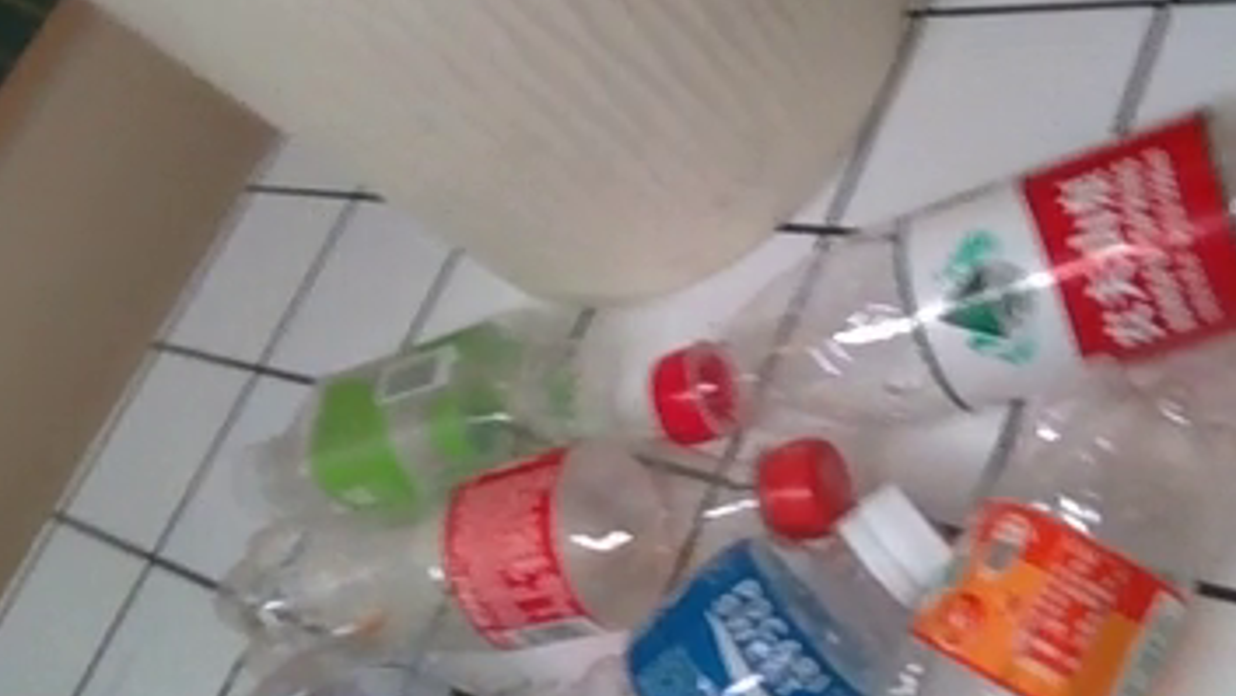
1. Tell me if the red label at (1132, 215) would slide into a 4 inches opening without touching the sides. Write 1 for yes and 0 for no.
1
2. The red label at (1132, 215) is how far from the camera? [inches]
14.2
